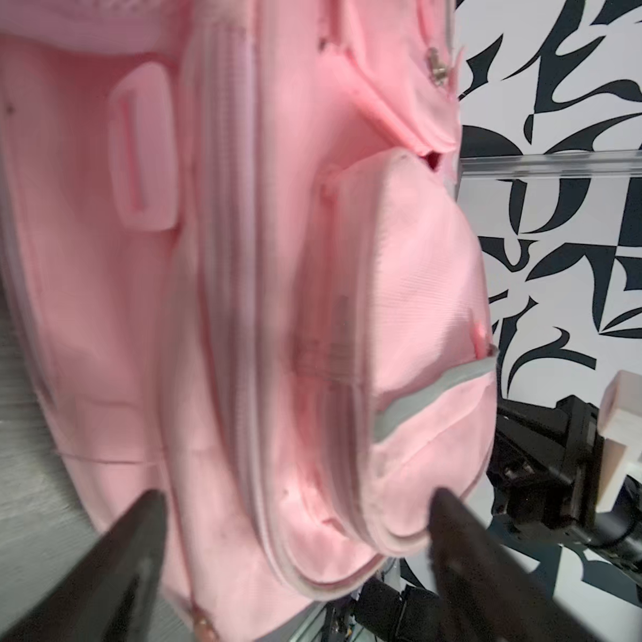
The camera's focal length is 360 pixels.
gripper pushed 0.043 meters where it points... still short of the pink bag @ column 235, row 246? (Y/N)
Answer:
N
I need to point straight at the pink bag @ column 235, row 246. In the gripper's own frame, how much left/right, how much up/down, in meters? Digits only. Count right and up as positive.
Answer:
(-0.013, 0.059)
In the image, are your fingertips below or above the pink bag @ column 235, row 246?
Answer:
below
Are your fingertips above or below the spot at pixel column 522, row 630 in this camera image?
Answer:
above
